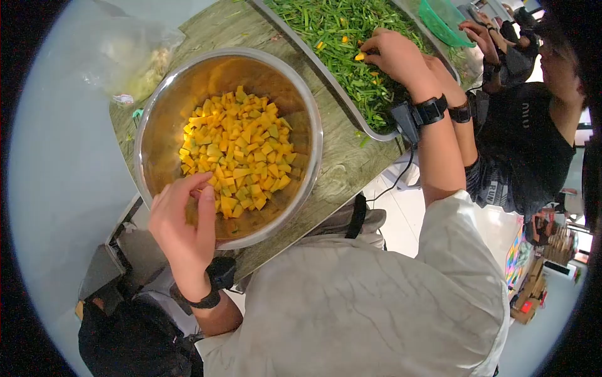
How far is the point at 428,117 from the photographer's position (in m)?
0.239

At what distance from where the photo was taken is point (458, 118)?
0.261 meters

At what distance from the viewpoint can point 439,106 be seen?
0.220 m

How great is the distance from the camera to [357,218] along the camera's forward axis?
1.376 ft

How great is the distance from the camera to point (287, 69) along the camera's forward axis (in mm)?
215

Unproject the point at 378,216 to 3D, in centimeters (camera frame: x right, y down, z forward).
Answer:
(17.7, 7.5, 42.3)

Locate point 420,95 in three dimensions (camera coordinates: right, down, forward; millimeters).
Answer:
(178, -135, 231)

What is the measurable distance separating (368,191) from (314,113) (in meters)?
1.008

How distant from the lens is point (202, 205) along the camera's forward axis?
0.667 feet

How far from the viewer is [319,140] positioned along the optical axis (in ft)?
0.750

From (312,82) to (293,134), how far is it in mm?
114

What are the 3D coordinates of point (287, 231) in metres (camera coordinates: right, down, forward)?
(-0.029, 0.086, 0.344)

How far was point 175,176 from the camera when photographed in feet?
0.988

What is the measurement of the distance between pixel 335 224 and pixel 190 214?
1.025 ft

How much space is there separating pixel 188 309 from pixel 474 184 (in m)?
0.662

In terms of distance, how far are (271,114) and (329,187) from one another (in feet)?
0.535

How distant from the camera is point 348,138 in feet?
1.121
